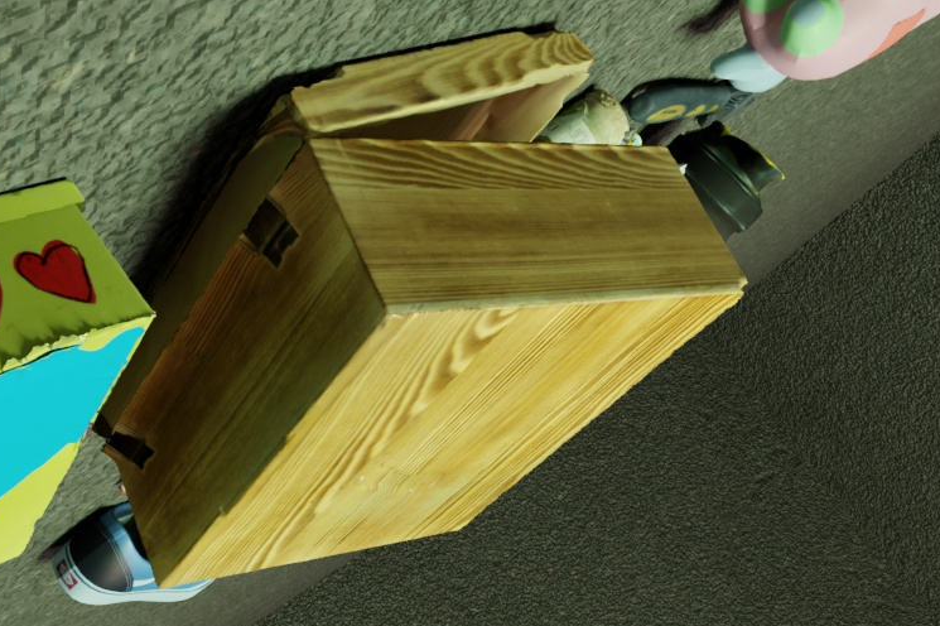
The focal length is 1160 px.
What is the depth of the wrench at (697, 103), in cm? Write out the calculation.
Edges: (624, 102), (753, 100)
Actual size parallel to the image plane: about 10.4 cm
Apparent size = sqrt((753 - 624)^2 + (102 - 100)^2) = 129 px
Depth = focal length * actual size / apparent size = 1160 * 10.4 / 129 = 93.5 cm
